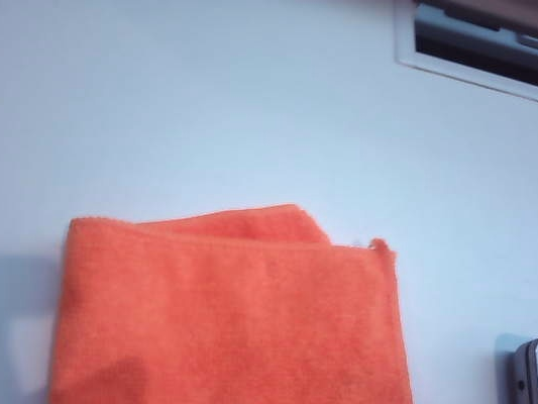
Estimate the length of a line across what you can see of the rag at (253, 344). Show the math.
Real size ≈ 15.4 cm
Opposite edges: (54, 344), (404, 344)
Apparent size = 404 − 54 = 350 px
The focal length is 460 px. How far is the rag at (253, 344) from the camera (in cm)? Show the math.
Depth = focal length × real size / apparent size = 460 × 15.4 / 350 = 20.2 cm
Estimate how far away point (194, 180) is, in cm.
24.2
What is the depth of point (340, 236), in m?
0.250
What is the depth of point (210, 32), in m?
0.288
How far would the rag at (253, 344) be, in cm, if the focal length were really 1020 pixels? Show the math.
Depth = focal length × real size / apparent size = 1020 × 15.4 / 350 = 44.9 cm
